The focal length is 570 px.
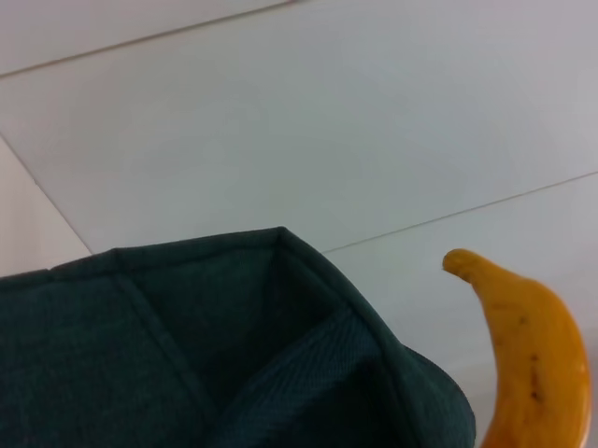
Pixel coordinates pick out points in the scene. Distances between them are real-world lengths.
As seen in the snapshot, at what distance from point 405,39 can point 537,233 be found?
441 millimetres

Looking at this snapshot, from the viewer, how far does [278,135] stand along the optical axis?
0.533m

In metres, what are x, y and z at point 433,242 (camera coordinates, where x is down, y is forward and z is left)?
(0.021, 0.755, -0.186)

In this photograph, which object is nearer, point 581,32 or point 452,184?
point 581,32

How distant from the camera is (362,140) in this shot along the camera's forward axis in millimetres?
565

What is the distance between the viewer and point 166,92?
0.466 m

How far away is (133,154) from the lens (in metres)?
0.512

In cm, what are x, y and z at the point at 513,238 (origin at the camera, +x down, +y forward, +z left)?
(1.7, 79.9, -30.7)

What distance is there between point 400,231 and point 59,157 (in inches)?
16.02

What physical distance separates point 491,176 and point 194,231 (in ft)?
1.138

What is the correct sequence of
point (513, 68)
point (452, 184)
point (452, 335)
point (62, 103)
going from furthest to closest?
point (452, 335)
point (452, 184)
point (513, 68)
point (62, 103)

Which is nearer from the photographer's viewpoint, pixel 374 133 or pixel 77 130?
pixel 77 130

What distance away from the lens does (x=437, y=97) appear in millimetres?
540

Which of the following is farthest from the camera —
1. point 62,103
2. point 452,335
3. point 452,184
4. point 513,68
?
point 452,335

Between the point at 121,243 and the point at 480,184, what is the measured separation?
16.34 inches

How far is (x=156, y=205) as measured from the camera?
57.7 cm

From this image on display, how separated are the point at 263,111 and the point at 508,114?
10.12 inches

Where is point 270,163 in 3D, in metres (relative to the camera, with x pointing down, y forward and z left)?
(-0.062, 0.562, 0.022)

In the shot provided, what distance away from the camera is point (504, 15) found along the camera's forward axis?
1.585 feet

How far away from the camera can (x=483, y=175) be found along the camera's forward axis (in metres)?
0.658

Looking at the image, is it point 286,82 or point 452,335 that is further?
point 452,335

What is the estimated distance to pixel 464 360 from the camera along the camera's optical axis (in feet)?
3.859

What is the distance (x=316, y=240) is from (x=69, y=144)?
1.022ft
